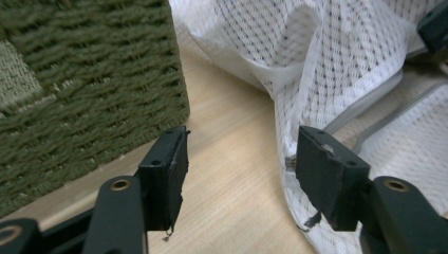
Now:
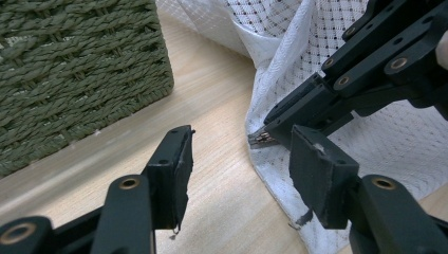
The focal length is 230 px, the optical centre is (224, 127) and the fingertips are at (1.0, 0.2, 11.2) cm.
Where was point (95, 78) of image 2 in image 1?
[125, 111]
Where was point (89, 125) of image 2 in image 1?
[116, 150]
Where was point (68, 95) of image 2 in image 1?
[102, 125]
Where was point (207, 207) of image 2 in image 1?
[222, 227]
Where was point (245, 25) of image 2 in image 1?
[258, 61]
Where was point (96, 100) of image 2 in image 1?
[124, 128]
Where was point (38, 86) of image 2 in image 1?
[80, 118]
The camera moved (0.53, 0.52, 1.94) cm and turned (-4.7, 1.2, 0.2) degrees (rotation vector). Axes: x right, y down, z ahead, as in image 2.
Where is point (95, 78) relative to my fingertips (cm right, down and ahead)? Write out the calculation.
In image 1: (125, 111)
Lens distortion: small
With the camera's turn undone = (125, 111) rotated by (4.7, -1.2, -0.2) degrees = (118, 92)
Parallax in x = 118 − 95 = 23 px
Pixels from centre = 118 − 224 = -106 px
Depth = (focal length × move right − pixels from centre × move ahead) / parallax = (230 × 0.53 − (-106) × 1.94) / 23 = (121.9 − (-205.64)) / 23 = 327.54 / 23 = 14.2 cm
Right of the camera = (x − centre x) × depth / focal length = (95 − 224) × 14.2 / 230 = -8.0 cm
Down from the camera = (y − centre y) × depth / focal length = (78 − 127) × 14.2 / 230 = -3.0 cm
From the fingertips = (right, down, depth) − fingertips = (-8.0, -3.0, 14.2) − (1.0, 0.2, 11.2) = (-9.0, -3.2, 3.0) cm
Between the fingers? no
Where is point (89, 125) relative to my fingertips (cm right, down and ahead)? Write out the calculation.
In image 1: (116, 150)
Lens distortion: small
With the camera's turn undone = (116, 150) rotated by (4.7, -1.2, -0.2) degrees = (111, 132)
Parallax in x = 111 − 89 = 22 px
Pixels from centre = 111 − 224 = -113 px
Depth = (focal length × move right − pixels from centre × move ahead) / parallax = (230 × 0.53 − (-113) × 1.94) / 22 = (121.9 − (-219.22)) / 22 = 341.12 / 22 = 15.5 cm
Right of the camera = (x − centre x) × depth / focal length = (89 − 224) × 15.5 / 230 = -9.1 cm
Down from the camera = (y − centre y) × depth / focal length = (125 − 127) × 15.5 / 230 = -0.1 cm
From the fingertips = (right, down, depth) − fingertips = (-9.1, -0.1, 15.5) − (1.0, 0.2, 11.2) = (-10.1, -0.3, 4.3) cm
Between the fingers? no
